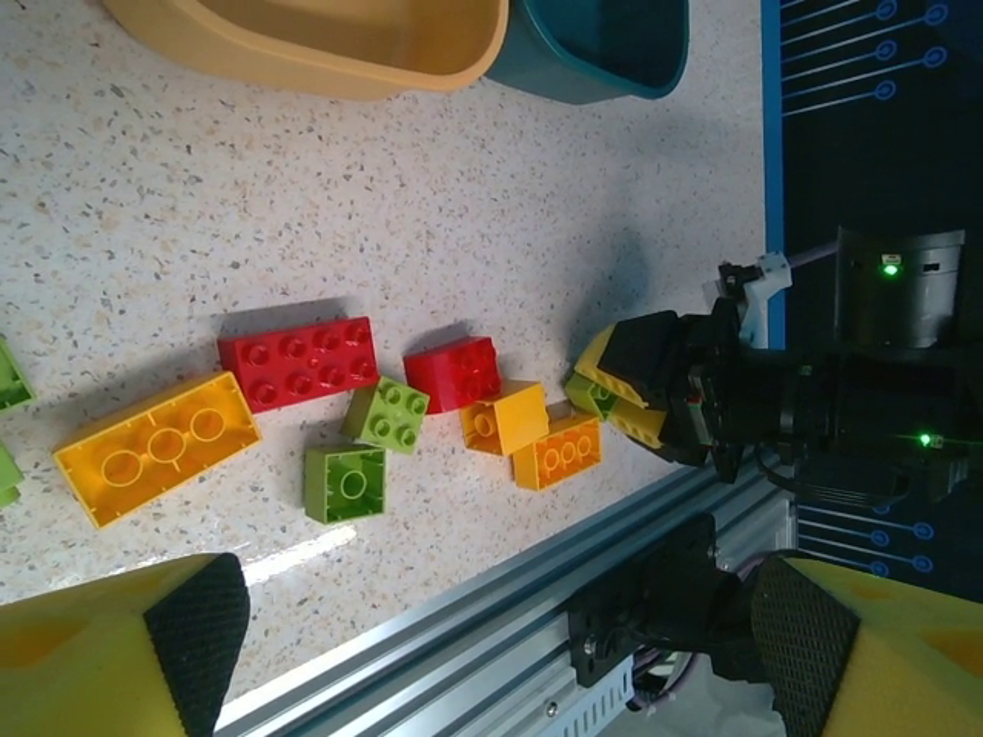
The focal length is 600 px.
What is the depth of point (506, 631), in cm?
37.9
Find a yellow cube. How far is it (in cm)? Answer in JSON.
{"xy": [503, 423], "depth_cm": 32.4}
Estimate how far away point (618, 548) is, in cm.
46.0
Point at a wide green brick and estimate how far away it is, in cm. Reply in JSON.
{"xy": [585, 395], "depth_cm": 39.0}
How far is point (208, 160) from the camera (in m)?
0.24
